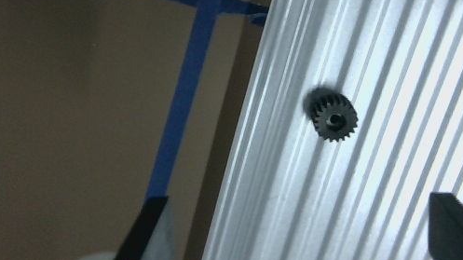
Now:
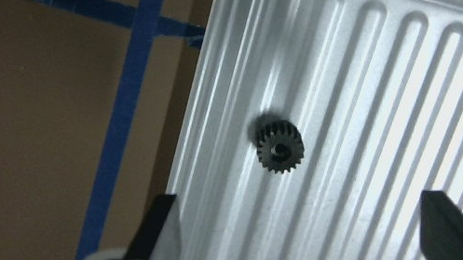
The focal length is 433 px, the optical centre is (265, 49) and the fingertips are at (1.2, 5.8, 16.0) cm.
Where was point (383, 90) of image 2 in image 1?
[430, 64]
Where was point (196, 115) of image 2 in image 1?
[257, 88]
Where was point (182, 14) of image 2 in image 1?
out of view
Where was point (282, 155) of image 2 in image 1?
[337, 125]
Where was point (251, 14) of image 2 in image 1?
out of view
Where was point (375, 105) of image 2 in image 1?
[423, 78]
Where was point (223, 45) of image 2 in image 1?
[282, 22]
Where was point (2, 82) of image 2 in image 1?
[74, 58]
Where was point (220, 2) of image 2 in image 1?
out of view
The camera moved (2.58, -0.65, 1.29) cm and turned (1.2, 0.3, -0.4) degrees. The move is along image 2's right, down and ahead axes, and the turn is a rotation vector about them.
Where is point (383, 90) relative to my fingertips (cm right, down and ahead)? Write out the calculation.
In image 1: (430, 64)
Lens distortion: small
Without the rotation = (430, 64) rotated by (-1.2, -0.3, 0.4) degrees = (427, 74)
Disparity in x = 427 - 383 = 44 px
Pixels from centre = 427 - 265 = 162 px
Depth = (focal length · move right - pixels from centre · move ahead) / disparity = (433 · 2.58 - 162 · 1.29) / 44 = (1117.14 - 208.98) / 44 = 908.16 / 44 = 20.6 cm
Right of the camera = (x - centre x) · depth / focal length = (383 - 265) · 20.6 / 433 = 5.6 cm
Down from the camera = (y - centre y) · depth / focal length = (90 - 49) · 20.6 / 433 = 2.0 cm
From the fingertips = (right, down, depth) - fingertips = (5.6, 2.0, 20.6) - (1.2, 5.8, 16.0) = (4.4, -3.8, 4.6) cm
Would closing now pinch that exact spot? no
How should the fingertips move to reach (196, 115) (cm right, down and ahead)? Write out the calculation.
In image 1: (257, 88)
Lens distortion: small
Without the rotation = (257, 88) rotated by (-1.2, -0.3, 0.4) degrees = (254, 97)
Disparity in x = 254 - 196 = 58 px
Pixels from centre = 254 - 265 = -11 px
Depth = (focal length · move right - pixels from centre · move ahead) / disparity = (433 · 2.58 - (-11) · 1.29) / 58 = (1117.14 - (-14.19)) / 58 = 1131.33 / 58 = 19.5 cm
Right of the camera = (x - centre x) · depth / focal length = (196 - 265) · 19.5 / 433 = -3.1 cm
Down from the camera = (y - centre y) · depth / focal length = (115 - 49) · 19.5 / 433 = 3.0 cm
From the fingertips = (right, down, depth) - fingertips = (-3.1, 3.0, 19.5) - (1.2, 5.8, 16.0) = (-4.3, -2.8, 3.5) cm
Would closing now pinch that exact spot? no
